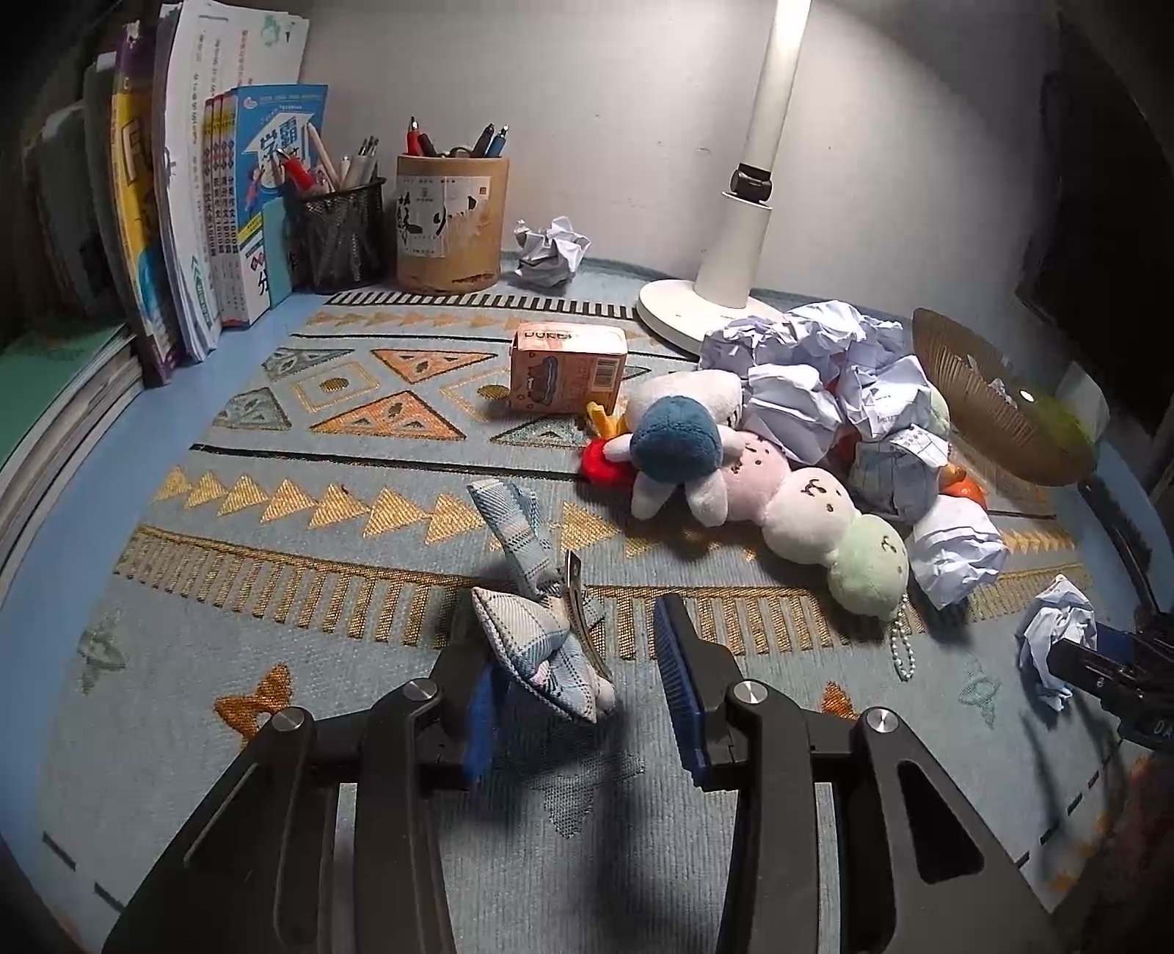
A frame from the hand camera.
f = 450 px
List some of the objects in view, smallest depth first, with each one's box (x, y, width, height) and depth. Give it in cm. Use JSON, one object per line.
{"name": "crumpled white paper", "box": [906, 495, 102, 115], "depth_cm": 16.1}
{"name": "blue and white plush toy", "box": [604, 370, 141, 157], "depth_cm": 17.1}
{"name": "crumpled white paper", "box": [836, 355, 97, 86], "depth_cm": 19.0}
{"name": "crumpled white paper", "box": [699, 301, 167, 82], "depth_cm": 19.6}
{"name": "crumpled white paper", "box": [847, 426, 102, 98], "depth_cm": 19.6}
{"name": "crumpled white paper", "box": [742, 364, 100, 101], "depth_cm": 19.8}
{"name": "crumpled white paper", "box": [846, 313, 65, 57], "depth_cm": 20.1}
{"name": "small orange box", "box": [509, 322, 118, 91], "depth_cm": 21.9}
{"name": "brown cylindrical pen holder", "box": [393, 155, 116, 138], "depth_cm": 29.5}
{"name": "black mesh pen holder", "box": [287, 178, 100, 116], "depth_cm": 31.7}
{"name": "white desk lamp", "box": [637, 0, 173, 354], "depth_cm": 33.6}
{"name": "crumpled white paper", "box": [514, 216, 77, 72], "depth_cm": 34.5}

